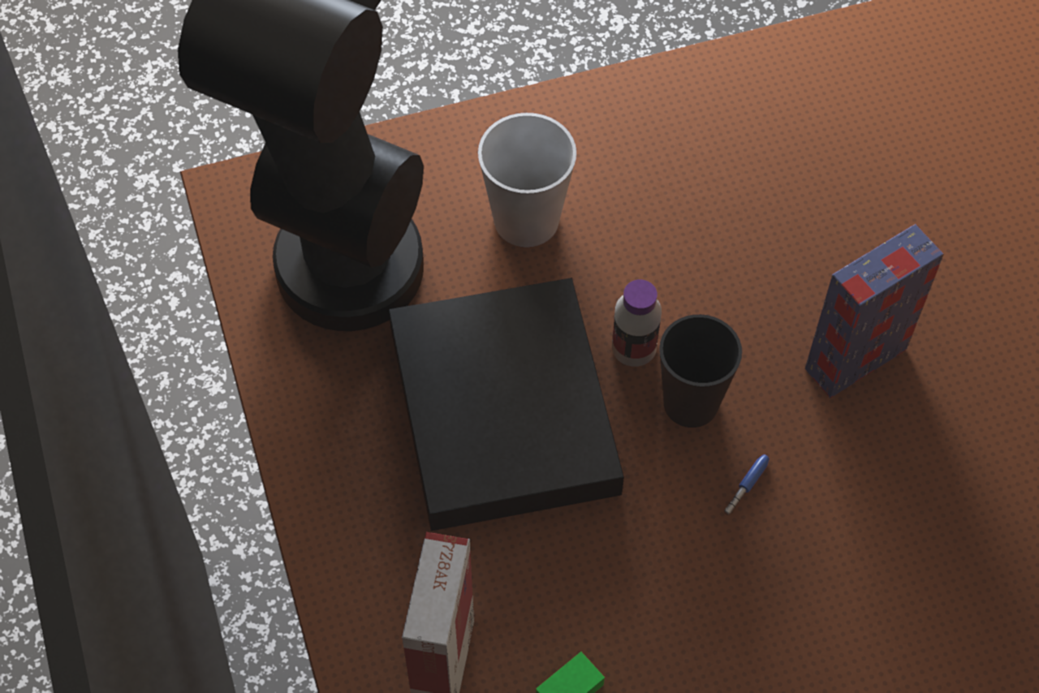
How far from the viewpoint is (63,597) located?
3.361 ft

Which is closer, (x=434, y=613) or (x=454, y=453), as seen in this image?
(x=434, y=613)

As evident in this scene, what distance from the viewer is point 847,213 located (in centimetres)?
176.0

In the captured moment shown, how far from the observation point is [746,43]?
1866 millimetres

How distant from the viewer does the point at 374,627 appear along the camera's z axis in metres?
1.545

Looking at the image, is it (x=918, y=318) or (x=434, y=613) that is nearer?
(x=434, y=613)

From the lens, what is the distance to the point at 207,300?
2781 mm

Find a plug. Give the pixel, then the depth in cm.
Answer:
[747, 482], 160.3 cm

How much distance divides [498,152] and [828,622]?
0.537 meters

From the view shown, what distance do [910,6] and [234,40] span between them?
33.70 inches

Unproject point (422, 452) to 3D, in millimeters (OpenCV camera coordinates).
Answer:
(-86, 94, 1585)

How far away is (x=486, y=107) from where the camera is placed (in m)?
1.823

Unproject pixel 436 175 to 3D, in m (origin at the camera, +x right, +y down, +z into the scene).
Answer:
(-0.083, -0.171, 1.781)

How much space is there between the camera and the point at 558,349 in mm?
1638

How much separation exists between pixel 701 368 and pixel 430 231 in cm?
30.6

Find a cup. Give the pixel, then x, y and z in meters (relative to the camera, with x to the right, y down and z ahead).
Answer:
(697, 361), at (0.164, 0.014, 1.637)

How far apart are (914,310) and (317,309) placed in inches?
21.57

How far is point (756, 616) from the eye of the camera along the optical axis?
155.1cm

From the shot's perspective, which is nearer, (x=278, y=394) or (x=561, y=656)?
(x=561, y=656)
